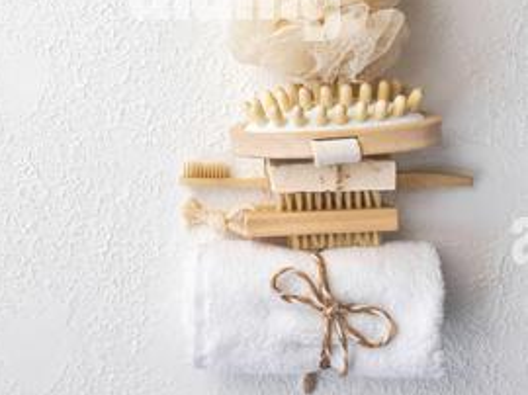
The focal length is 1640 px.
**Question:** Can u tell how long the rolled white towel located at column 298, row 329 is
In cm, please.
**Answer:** 16

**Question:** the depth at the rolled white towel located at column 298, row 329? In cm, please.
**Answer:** 105

